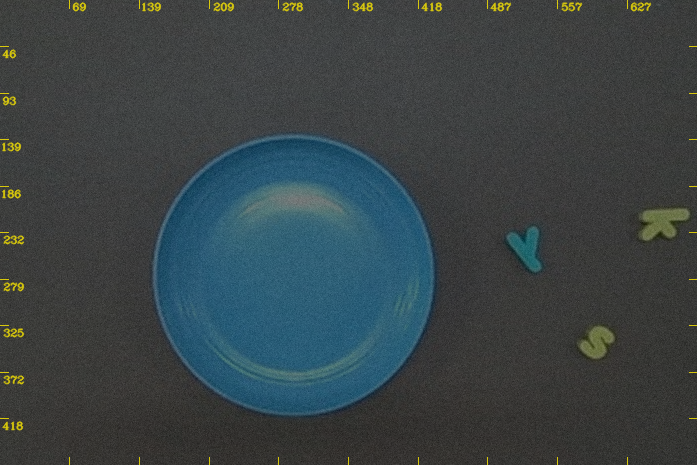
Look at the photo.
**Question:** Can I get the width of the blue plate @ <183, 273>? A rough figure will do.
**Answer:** 198 millimeters

